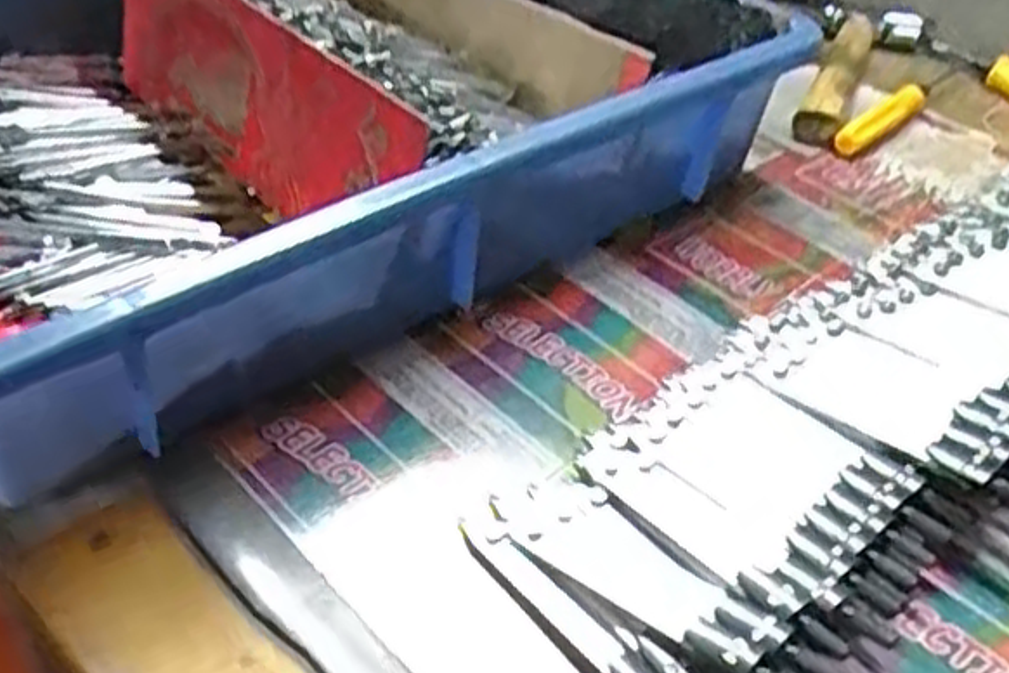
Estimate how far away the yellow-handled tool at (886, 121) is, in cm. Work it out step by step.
Opposite edges: (834, 153), (929, 89)
Real span across the line of sight ≈ 6.3 cm
Span in pixels = sqrt((929 - 834)^2 + (153 - 89)^2) = 115 px
Focal length ≈ 1060 px
Distance = focal length * real span / span in pixels = 1060 * 6.3 / 115 = 58.1 cm
